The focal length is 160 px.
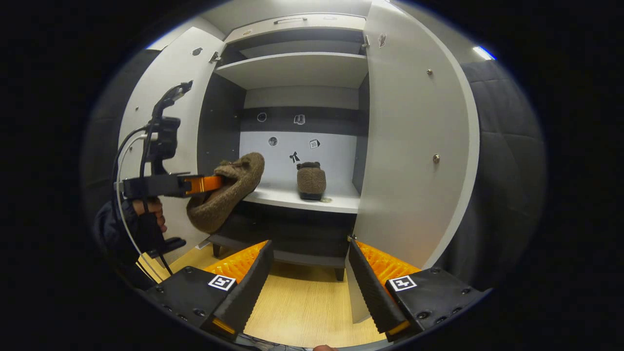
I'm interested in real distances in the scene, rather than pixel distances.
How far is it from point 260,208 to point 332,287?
0.488m

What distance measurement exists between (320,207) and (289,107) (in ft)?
1.624

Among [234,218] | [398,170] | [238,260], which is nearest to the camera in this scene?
[238,260]

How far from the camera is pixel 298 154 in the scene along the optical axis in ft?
2.102

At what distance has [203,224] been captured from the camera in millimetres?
221

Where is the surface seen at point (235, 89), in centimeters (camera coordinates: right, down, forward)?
(-32.8, -43.4, 49.5)

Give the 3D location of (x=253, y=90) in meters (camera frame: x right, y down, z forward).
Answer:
(-0.280, -0.474, 0.578)

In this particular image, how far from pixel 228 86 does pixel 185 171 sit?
1.342 ft

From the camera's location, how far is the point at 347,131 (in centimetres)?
59.5

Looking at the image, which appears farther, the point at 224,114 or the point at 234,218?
the point at 234,218

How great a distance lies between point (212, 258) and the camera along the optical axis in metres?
0.445

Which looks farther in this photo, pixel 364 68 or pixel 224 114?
pixel 224 114

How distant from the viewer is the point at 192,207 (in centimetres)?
21.2

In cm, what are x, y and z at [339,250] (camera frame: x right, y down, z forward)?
(8.5, 25.4, 43.9)

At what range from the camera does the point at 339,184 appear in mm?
588

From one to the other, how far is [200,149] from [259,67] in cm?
37.3

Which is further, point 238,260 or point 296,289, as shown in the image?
point 296,289

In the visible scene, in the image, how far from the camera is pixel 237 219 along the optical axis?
0.586 meters

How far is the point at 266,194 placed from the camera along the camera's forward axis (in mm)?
417

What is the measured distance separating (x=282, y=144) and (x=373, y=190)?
0.477 meters

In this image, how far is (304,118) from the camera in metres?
0.598

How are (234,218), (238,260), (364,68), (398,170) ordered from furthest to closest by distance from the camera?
1. (234,218)
2. (364,68)
3. (398,170)
4. (238,260)

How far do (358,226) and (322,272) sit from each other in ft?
0.985
